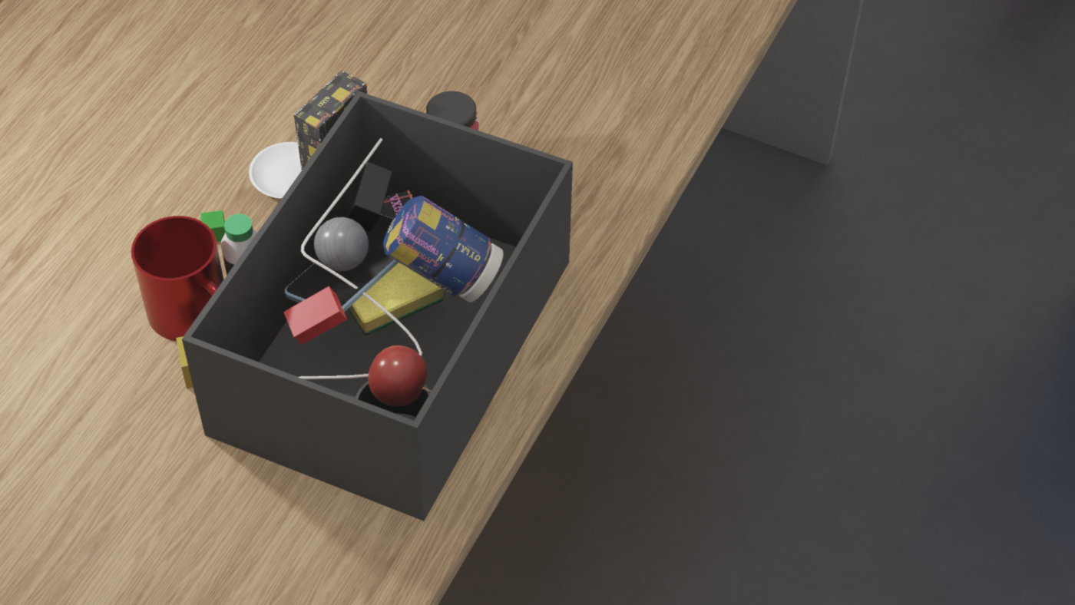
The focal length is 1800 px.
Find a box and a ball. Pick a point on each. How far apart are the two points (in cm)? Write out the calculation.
Box: at (368, 196), depth ≈ 194.8 cm
Ball: at (341, 244), depth ≈ 188.2 cm
Offset in the image plane ≈ 5.9 cm
Depth offset = 194.8 − 188.2 = 6.6 cm
Total distance = √(offset in the image plane² + depth offset²) = √(5.9² + 6.6²) = 8.9 cm
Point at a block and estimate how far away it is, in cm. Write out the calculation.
Pixel: (315, 315)
Edges: (291, 329), (339, 302)
Size in pixels = √((339 − 291)² + (329 − 302)²) = 55 px
True size ≈ 5.6 cm
Depth = focal length × true size / size in pixels = 1800 × 5.6 / 55 = 183.3 cm
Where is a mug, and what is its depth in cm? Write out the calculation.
Pixel: (176, 258)
Edges: (140, 287), (221, 266)
Size in pixels = √((221 − 140)² + (287 − 266)²) = 84 px
True size ≈ 8.9 cm
Depth = focal length × true size / size in pixels = 1800 × 8.9 / 84 = 190.7 cm
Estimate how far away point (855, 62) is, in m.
3.24
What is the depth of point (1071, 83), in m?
3.22
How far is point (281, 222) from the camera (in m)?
1.91
